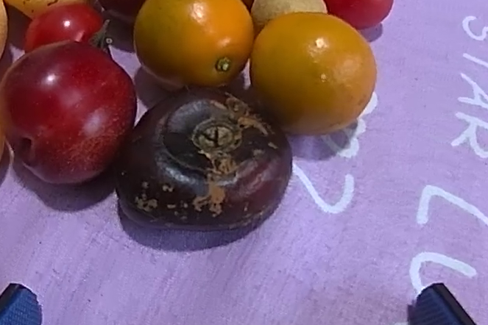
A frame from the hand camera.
Set the gripper width for the dark purple fruit at x=202, y=162: how wide is it (inches)? 2 inches
Could a parallel gripper set to 4 inches close around the orange-yellow fruit at x=312, y=69? (yes/no) Yes
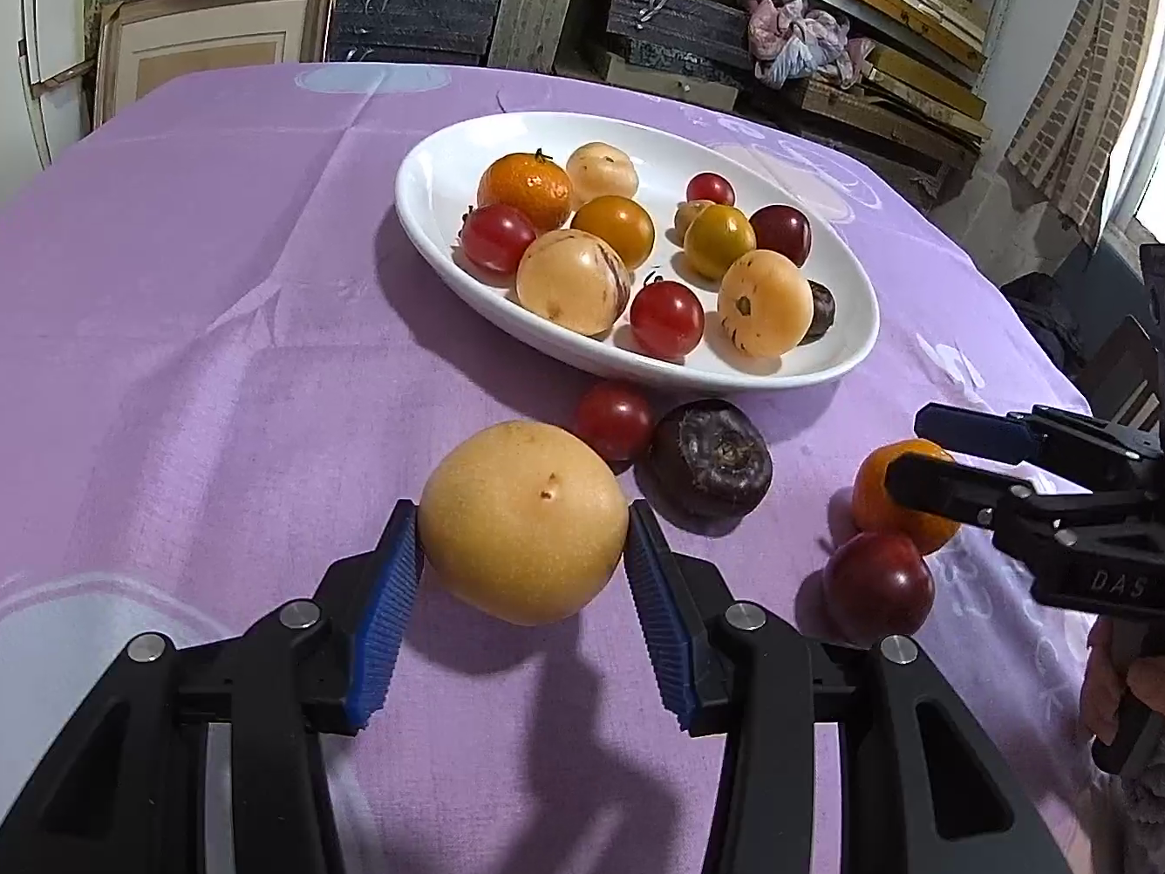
Could a parallel gripper set to 2.6 inches close around the large tan-yellow round fruit at x=524, y=516? (yes/no) Yes
